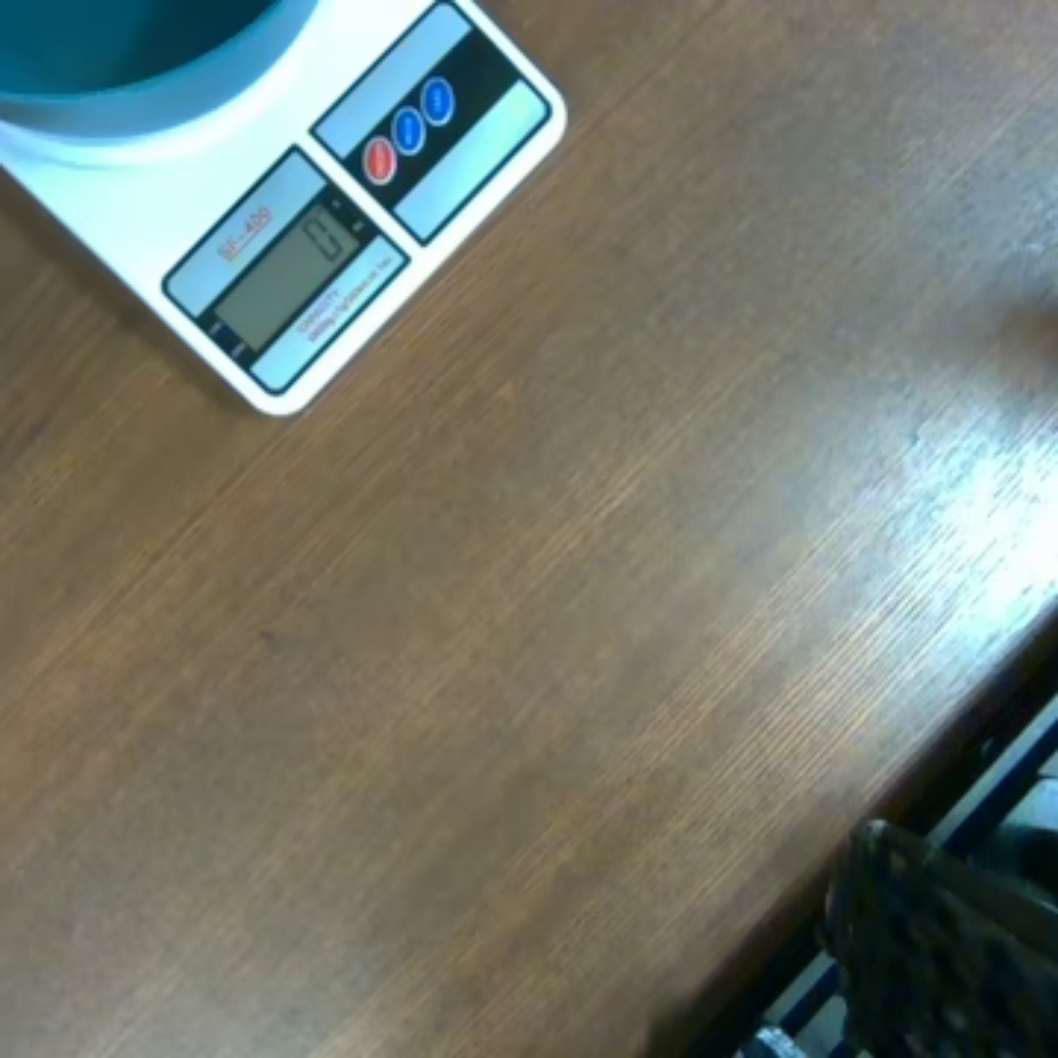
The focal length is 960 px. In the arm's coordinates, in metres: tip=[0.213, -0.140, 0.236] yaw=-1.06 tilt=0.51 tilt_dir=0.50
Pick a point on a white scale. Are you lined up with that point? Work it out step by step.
White scale: pixel (277, 216)
Going straight down, the gripper lands at: (403, 660)
Error right in the picture ≈ -0.044 m
Error up in the picture ≈ 0.153 m
Picture right, in the arm's axes = (cos(yaw), sin(yaw)) = (cos(-1.06), sin(-1.06)) = (0.489, -0.872)
Picture up, in the arm's axes = (-sin(yaw), cos(yaw)) = (0.872, 0.489)
Move = error right × picture right + error up × picture up = -0.044 × (0.489, -0.872) + 0.153 × (0.872, 0.489) = (0.112, 0.113) m
Target = tip + move = (0.213, -0.140) + (0.112, 0.113) = (0.325, -0.027) m
Length of the move = √(0.112² + 0.113²) = 0.159 m
Lined up (within 0.02 m)? 0.159 ≥ 0.02, so no
